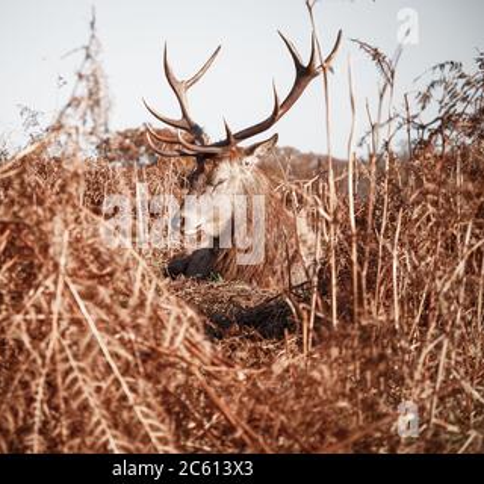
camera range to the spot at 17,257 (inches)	30.5
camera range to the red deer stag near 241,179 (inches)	84.7
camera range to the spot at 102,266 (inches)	30.3
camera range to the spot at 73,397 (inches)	28.6
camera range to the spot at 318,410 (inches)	30.8
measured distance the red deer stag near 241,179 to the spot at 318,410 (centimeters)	146.6
